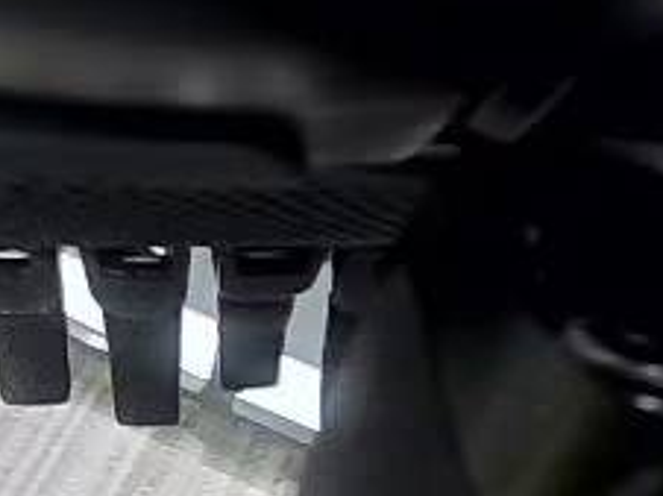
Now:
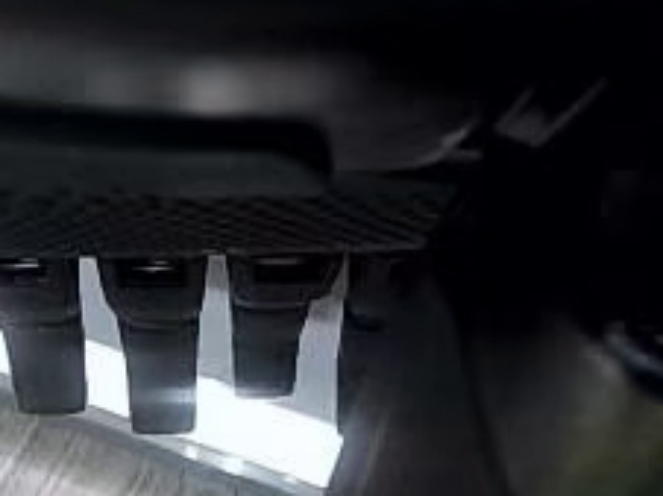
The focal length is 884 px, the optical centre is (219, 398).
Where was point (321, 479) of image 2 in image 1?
hidden
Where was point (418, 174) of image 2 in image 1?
on the gripper
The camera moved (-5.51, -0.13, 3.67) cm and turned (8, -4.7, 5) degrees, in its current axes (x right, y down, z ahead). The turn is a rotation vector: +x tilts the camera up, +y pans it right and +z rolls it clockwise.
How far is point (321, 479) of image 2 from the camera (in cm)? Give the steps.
Match in image 1: hidden, so can't triangulate
Estimated depth ≈ 43.9 cm
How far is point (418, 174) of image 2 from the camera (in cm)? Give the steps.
Match in image 1: it moves with the camera, so can't triangulate
Estimated depth ≈ 6.4 cm
